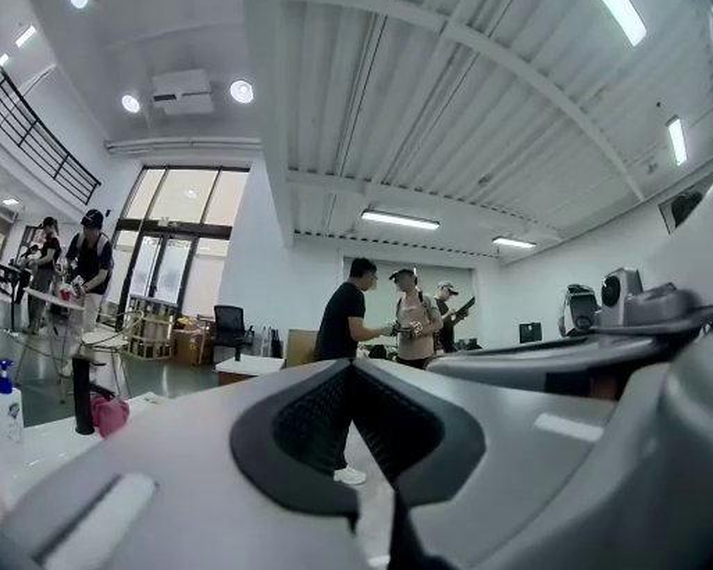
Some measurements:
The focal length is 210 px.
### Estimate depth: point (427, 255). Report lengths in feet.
16.0 feet

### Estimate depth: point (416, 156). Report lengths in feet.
6.7 feet

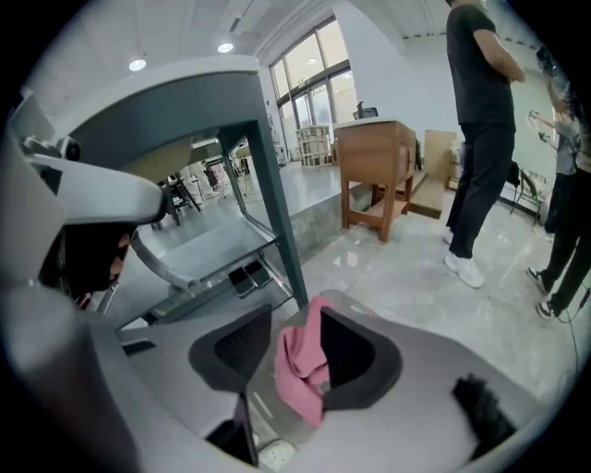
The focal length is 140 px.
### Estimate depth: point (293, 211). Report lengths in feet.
2.7 feet

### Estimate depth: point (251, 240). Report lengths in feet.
1.2 feet

